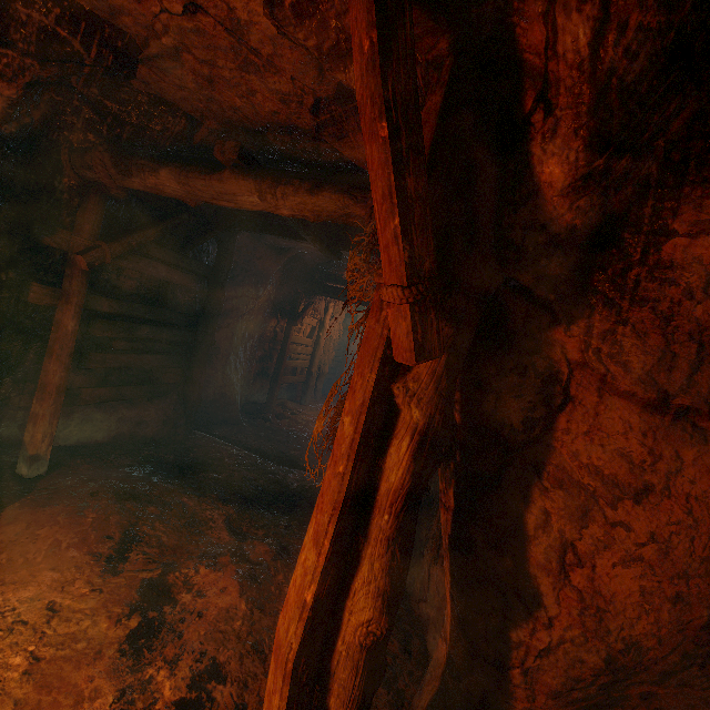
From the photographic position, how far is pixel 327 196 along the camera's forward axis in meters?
3.15

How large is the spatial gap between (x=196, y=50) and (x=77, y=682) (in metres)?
4.70

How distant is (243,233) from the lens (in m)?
8.04

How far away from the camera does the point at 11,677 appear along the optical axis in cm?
234

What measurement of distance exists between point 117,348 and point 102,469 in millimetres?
1749

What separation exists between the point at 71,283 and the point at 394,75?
477 centimetres

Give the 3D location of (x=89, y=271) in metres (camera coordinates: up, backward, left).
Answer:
(1.06, -4.47, 3.35)

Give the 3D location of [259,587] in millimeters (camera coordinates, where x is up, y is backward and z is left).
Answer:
(-2240, -3422, 925)

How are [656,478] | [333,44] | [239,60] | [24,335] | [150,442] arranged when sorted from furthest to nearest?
[150,442] → [24,335] → [239,60] → [333,44] → [656,478]

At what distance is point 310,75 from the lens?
2.71 m

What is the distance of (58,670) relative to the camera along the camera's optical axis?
2439 millimetres

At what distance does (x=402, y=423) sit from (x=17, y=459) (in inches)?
224

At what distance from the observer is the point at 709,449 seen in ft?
5.30

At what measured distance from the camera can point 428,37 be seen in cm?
160

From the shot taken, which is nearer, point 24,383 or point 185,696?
point 185,696

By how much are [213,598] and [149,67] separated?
4.79 m

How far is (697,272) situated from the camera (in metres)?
1.56

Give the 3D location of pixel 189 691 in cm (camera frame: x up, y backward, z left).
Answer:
(-236, -249, 116)

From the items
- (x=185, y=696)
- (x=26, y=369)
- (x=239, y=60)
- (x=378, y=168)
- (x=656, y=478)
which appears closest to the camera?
(x=378, y=168)

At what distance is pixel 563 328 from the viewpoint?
1.83 metres

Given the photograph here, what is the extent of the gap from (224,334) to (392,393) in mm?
7088

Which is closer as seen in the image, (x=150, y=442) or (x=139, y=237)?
(x=139, y=237)

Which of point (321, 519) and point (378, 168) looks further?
point (321, 519)
